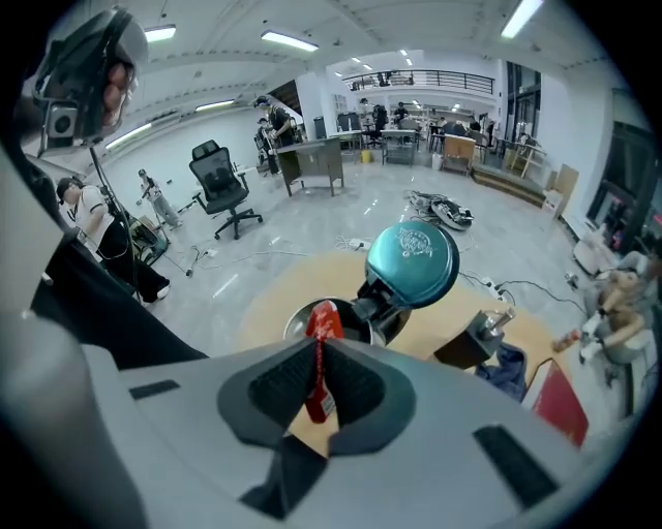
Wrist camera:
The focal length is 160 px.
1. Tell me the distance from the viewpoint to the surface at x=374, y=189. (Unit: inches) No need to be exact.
It's roughly 83 inches from the lens.
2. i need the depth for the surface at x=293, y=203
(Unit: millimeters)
I'd say 2163 millimeters.
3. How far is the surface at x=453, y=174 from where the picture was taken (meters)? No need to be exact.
About 2.37 meters.
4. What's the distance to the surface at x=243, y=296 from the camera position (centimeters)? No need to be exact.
Around 110 centimeters.
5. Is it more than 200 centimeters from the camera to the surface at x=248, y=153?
yes
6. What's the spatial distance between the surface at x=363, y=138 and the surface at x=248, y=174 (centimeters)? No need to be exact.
It's about 329 centimeters.
